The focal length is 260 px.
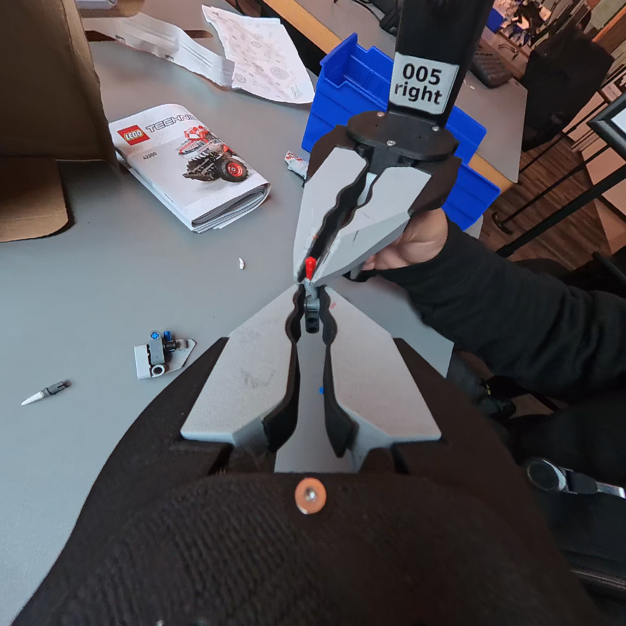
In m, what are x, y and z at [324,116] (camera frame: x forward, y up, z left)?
(0.348, 0.260, -0.015)

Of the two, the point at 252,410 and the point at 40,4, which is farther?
the point at 40,4

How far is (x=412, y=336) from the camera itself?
1.004 feet

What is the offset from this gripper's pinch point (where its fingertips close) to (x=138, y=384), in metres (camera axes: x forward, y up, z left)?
(0.028, -0.064, 0.120)

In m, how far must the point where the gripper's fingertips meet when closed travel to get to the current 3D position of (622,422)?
0.320

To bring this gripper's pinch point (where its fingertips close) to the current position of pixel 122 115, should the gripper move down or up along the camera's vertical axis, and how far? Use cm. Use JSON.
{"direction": "up", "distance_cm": 20.1}

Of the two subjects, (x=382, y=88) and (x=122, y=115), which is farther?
(x=382, y=88)

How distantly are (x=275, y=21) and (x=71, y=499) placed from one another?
2.484 feet

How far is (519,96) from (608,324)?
4.029 feet

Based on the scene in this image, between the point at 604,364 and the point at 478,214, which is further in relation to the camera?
the point at 478,214

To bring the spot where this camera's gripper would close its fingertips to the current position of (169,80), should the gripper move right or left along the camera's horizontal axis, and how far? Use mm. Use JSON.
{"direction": "left", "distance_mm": 189}

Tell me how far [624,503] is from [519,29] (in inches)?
162.35

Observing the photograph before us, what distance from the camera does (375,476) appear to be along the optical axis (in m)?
0.053

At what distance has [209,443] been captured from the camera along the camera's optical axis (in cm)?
6.3

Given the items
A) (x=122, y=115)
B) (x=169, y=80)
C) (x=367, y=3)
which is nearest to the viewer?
(x=122, y=115)

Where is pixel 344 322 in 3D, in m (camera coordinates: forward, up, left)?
(0.103, -0.004, -0.012)

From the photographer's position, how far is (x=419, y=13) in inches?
5.50

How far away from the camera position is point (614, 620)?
0.175 metres

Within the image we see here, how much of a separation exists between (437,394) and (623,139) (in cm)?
79.2

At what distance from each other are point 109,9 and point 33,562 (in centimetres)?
45.3

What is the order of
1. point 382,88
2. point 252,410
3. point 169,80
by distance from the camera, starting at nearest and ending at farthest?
point 252,410, point 169,80, point 382,88

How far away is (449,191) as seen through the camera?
0.148m

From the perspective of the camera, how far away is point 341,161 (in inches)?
6.32

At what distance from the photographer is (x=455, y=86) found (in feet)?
0.532

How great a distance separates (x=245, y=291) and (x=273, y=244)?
0.071 m

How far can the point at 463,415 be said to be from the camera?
6.9cm

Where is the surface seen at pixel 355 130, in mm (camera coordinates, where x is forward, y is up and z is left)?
(172, 120, -28)
